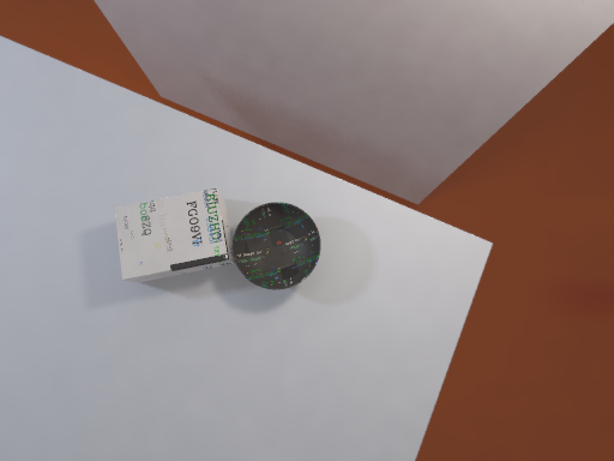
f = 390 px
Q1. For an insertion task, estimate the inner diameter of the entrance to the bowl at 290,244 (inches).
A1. 4.8 in

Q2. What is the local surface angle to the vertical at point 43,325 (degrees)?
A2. 90°

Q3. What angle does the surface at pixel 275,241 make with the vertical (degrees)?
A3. 90°

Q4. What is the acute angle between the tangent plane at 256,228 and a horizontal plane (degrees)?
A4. 44°

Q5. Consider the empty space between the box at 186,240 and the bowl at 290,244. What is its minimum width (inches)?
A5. 0.2 in

